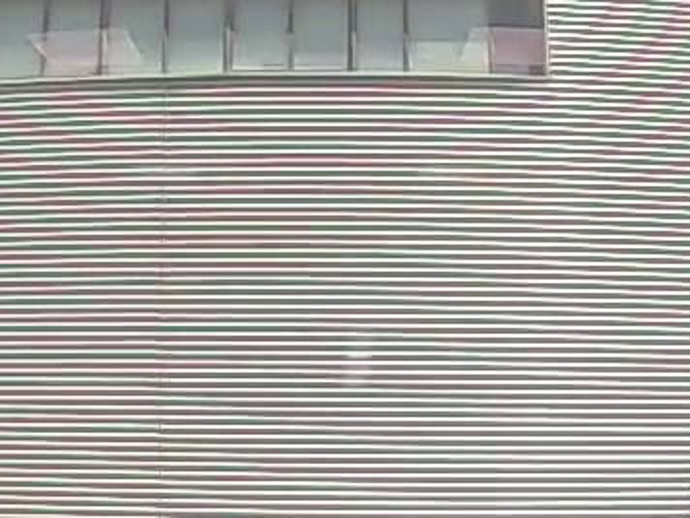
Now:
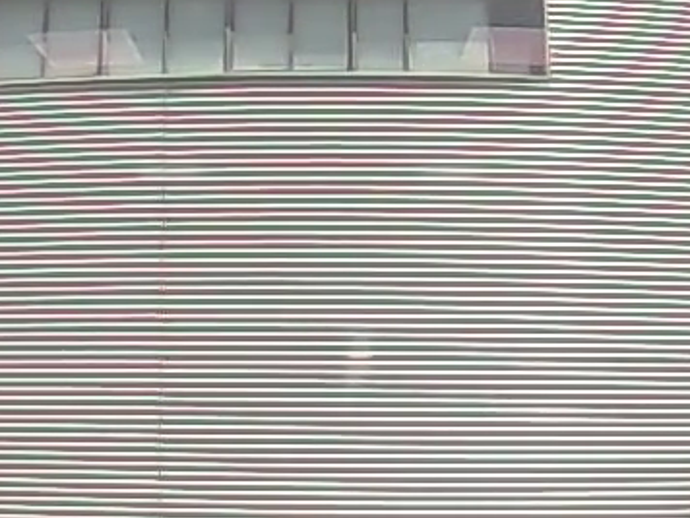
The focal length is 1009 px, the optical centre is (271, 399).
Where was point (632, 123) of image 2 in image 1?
[622, 123]
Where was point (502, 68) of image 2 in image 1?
[500, 69]
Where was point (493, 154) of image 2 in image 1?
[486, 154]
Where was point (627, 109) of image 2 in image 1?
[616, 110]
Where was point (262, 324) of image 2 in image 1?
[262, 324]
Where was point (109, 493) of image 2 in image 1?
[109, 493]
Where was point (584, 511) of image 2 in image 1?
[583, 511]
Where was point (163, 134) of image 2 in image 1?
[163, 134]
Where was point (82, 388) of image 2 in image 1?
[82, 388]
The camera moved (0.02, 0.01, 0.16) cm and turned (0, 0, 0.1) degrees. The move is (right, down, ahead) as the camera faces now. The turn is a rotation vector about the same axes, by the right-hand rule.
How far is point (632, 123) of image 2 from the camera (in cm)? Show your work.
Match in image 1: (622, 123)
Lens distortion: too large to triangulate
Estimated depth ≈ 117.5 cm
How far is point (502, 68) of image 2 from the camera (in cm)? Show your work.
Match in image 1: (500, 69)
Lens distortion: too large to triangulate
Estimated depth ≈ 118.2 cm
